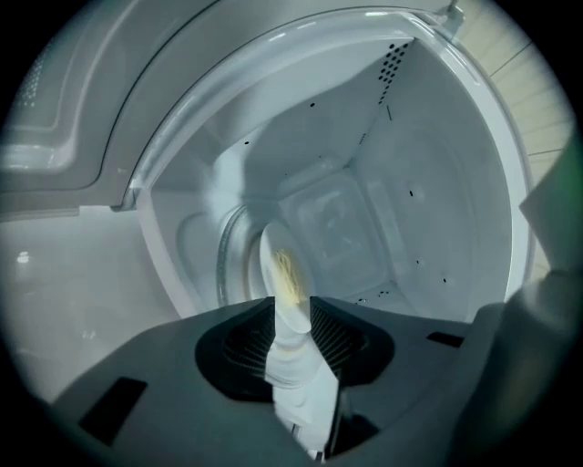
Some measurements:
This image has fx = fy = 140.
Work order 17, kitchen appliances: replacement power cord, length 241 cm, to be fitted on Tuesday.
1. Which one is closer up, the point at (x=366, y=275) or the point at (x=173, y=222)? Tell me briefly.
The closer one is the point at (x=173, y=222).
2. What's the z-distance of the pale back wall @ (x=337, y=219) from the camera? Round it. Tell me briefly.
I'd estimate 27 cm.
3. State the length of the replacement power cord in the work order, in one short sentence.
The replacement power cord is 241 cm long.
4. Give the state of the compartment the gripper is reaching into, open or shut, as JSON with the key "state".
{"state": "open"}
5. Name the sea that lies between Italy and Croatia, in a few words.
The Adriatic Sea
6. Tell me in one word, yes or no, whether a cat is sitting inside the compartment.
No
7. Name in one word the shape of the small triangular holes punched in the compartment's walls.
Round
